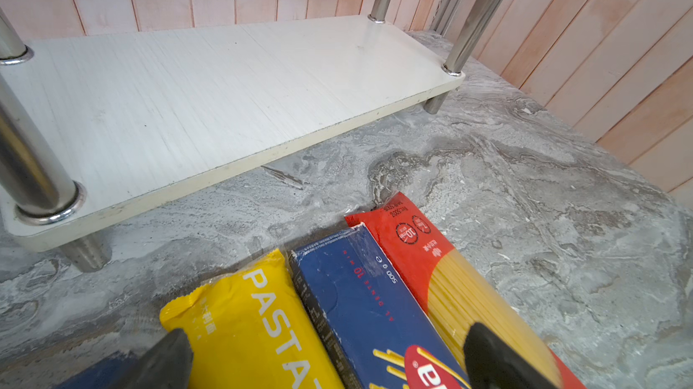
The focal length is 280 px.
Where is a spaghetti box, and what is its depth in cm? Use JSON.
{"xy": [403, 375], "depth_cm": 17.0}
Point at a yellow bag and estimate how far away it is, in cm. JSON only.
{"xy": [263, 375], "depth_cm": 16.2}
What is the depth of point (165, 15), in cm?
42.1
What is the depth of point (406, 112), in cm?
44.0
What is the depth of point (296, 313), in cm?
19.2
